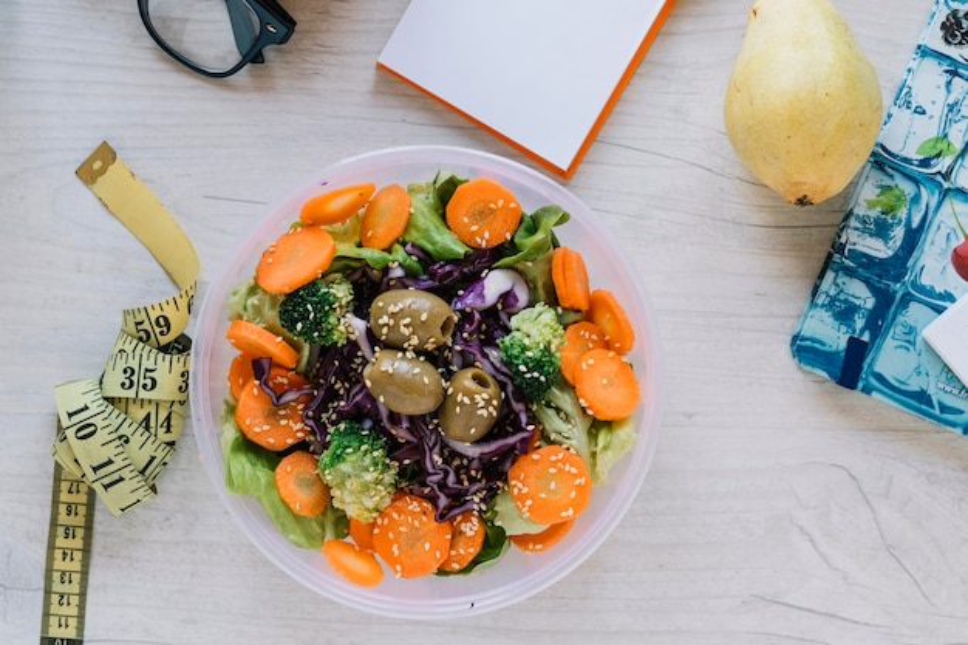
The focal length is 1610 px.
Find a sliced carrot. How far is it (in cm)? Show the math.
Position in the image: (412, 537)
Opposite edges: (391, 501), (430, 573)
Apparent span = √((430 − 391)² + (573 − 501)²) = 82 px
Physical span ≈ 3.4 cm
Distance = focal length × physical span / apparent span = 1610 × 3.4 / 82 = 66.8 cm
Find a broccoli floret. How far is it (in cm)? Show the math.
Position in the image: (359, 470)
Opposite edges: (345, 421), (371, 520)
Apparent span = √((371 − 345)² + (520 − 421)²) = 102 px
Physical span ≈ 4.2 cm
Distance = focal length × physical span / apparent span = 1610 × 4.2 / 102 = 66.3 cm
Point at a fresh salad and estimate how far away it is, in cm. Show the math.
Position in the image: (426, 378)
Opposite edges: (224, 415), (633, 344)
Apparent span = √((633 − 224)² + (415 − 344)²) = 415 px
Physical span ≈ 17.5 cm
Distance = focal length × physical span / apparent span = 1610 × 17.5 / 415 = 67.9 cm
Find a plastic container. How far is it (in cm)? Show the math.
Position in the image: (512, 563)
Opposite edges: (415, 150), (452, 614)
Apparent span = √((452 − 415)² + (614 − 150)²) = 465 px
Physical span ≈ 20.3 cm
Distance = focal length × physical span / apparent span = 1610 × 20.3 / 465 = 70.3 cm
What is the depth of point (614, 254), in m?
0.697
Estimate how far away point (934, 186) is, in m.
0.696
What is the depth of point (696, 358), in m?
0.714
